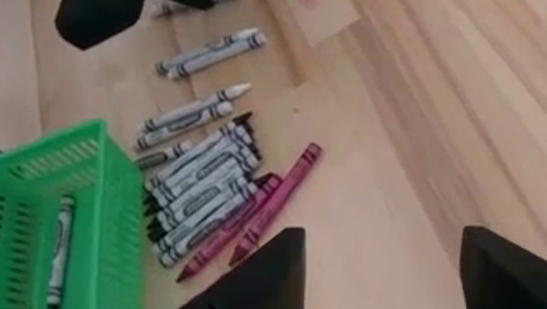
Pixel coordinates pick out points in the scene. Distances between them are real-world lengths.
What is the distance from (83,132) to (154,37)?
0.129 meters

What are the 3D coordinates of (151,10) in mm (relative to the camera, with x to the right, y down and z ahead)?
(-103, -123, 484)

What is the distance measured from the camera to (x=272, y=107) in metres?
0.384

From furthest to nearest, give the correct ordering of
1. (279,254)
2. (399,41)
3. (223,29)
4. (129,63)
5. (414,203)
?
(129,63) → (223,29) → (399,41) → (414,203) → (279,254)

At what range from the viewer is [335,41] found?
1.262 ft

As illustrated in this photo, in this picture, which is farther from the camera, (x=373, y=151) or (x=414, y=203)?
(x=373, y=151)

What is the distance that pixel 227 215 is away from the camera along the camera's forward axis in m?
0.356

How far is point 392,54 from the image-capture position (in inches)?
14.15

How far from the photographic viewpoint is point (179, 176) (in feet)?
1.260

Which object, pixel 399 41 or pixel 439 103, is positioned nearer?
pixel 439 103

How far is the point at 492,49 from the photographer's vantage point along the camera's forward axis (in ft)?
1.079

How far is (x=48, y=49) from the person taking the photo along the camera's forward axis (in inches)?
20.56

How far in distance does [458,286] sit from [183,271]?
0.559 ft

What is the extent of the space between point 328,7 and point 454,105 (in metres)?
0.130

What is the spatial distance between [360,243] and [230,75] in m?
0.169

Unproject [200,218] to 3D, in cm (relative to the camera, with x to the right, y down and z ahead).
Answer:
(-4.6, 4.1, 36.4)

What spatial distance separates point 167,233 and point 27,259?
11.5 cm

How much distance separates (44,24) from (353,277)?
1.304 ft

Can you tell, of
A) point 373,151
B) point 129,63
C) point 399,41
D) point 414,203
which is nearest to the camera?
point 414,203

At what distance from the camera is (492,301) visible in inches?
3.42

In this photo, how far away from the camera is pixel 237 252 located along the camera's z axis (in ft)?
1.127

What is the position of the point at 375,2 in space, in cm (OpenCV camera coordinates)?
(7.3, -10.8, 38.4)

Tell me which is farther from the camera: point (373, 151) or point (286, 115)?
point (286, 115)
